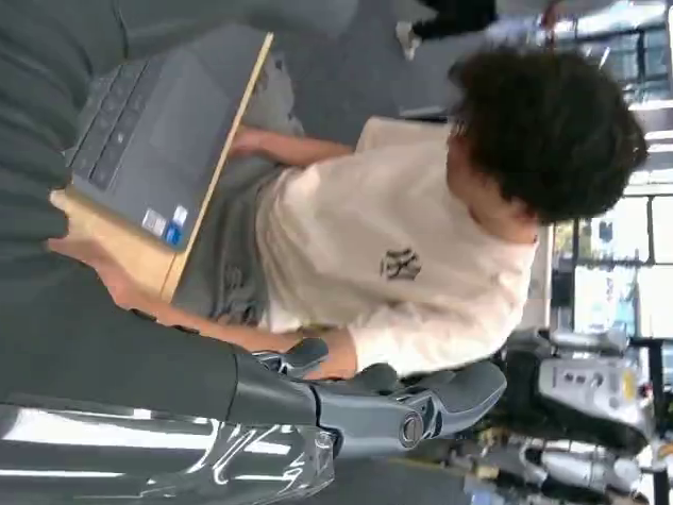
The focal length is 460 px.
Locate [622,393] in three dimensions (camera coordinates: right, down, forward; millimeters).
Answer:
(962, 478, 1450)

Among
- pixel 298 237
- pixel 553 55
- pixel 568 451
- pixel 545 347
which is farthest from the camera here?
pixel 545 347

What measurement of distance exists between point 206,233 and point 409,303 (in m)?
0.40

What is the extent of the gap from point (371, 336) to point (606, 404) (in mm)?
1259

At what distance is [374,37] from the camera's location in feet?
8.67

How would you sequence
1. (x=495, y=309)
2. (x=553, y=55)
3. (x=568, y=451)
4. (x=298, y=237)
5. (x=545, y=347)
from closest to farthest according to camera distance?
1. (x=553, y=55)
2. (x=495, y=309)
3. (x=298, y=237)
4. (x=568, y=451)
5. (x=545, y=347)

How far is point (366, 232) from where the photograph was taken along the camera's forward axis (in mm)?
782

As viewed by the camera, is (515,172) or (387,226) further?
(387,226)

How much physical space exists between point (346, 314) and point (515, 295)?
28.4 centimetres

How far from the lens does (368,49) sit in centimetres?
257.9

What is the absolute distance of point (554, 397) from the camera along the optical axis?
5.009 feet

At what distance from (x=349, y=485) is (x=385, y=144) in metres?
1.96

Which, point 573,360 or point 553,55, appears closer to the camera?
point 553,55

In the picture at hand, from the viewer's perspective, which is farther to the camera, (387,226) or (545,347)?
(545,347)

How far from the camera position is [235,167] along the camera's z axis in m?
0.92

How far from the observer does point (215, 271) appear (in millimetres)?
856

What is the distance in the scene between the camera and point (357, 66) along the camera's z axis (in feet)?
8.12

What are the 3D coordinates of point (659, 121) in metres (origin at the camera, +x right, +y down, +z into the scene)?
(3.496, -1.421, 4.635)

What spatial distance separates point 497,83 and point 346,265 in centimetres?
38.2

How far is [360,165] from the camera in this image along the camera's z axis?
0.88 m

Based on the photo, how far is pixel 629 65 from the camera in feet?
15.97

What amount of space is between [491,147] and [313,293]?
0.41 m

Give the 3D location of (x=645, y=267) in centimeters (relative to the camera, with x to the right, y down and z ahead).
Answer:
(320.4, 15.5, 445.1)
